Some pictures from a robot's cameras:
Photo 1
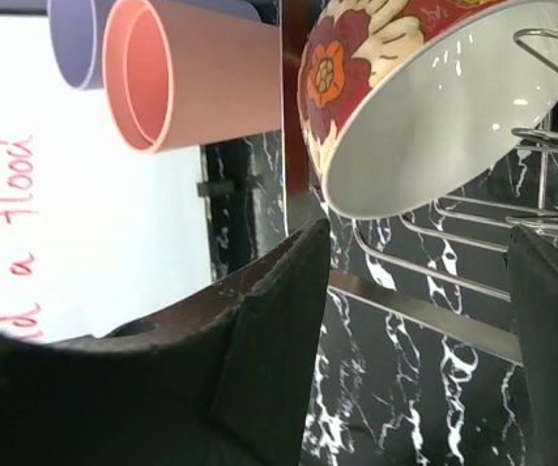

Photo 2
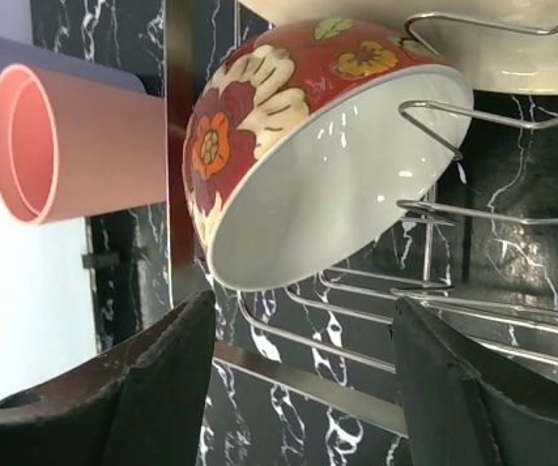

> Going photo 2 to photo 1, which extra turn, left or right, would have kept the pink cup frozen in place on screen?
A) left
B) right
B)
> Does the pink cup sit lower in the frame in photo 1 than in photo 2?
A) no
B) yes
A)
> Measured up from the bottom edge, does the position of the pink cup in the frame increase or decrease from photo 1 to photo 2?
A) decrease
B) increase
A)
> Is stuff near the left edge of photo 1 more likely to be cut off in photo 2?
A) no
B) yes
B)
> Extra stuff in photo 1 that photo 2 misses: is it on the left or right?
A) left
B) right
A)
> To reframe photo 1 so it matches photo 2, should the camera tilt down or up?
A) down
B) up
B)
